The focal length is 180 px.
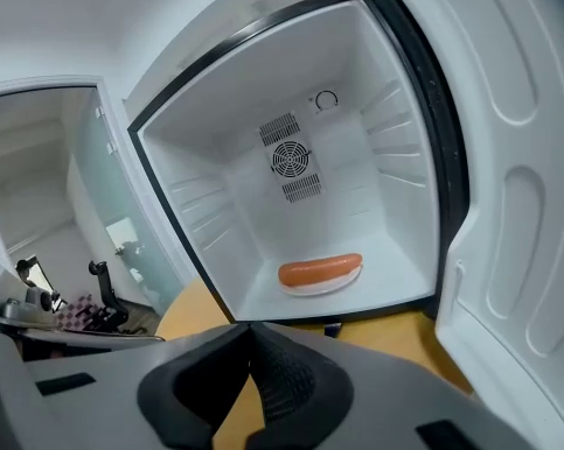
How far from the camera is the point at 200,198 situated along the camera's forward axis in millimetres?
337

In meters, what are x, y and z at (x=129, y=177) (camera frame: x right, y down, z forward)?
(-1.090, -0.368, 0.979)

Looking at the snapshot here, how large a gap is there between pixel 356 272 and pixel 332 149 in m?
0.272

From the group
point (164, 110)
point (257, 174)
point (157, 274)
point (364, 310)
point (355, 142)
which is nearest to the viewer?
point (164, 110)

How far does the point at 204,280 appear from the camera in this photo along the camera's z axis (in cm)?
32.1

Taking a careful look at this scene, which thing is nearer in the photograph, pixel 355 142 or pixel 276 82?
pixel 276 82

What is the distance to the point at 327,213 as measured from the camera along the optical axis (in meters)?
0.449

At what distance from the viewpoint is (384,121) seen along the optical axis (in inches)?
9.72

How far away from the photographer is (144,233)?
3.861 feet

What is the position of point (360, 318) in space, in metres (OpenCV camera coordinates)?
(0.155, 0.176, 0.305)

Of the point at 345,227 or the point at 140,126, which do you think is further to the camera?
the point at 345,227

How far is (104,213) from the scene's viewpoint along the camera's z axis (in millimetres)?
1282

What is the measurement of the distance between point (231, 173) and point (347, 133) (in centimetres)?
29.9

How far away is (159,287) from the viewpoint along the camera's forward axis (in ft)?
4.643

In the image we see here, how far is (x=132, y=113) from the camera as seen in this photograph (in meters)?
1.116

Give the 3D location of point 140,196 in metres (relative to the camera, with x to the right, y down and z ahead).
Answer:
(-1.011, -0.226, 1.030)

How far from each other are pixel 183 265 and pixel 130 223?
0.637 meters

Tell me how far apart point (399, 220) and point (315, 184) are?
0.203m

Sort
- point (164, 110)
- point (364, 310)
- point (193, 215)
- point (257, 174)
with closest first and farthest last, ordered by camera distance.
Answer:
1. point (164, 110)
2. point (364, 310)
3. point (193, 215)
4. point (257, 174)

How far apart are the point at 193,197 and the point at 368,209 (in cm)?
40.2

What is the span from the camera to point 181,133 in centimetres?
30.0

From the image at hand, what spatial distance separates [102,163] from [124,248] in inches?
34.77

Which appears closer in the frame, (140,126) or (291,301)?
(140,126)
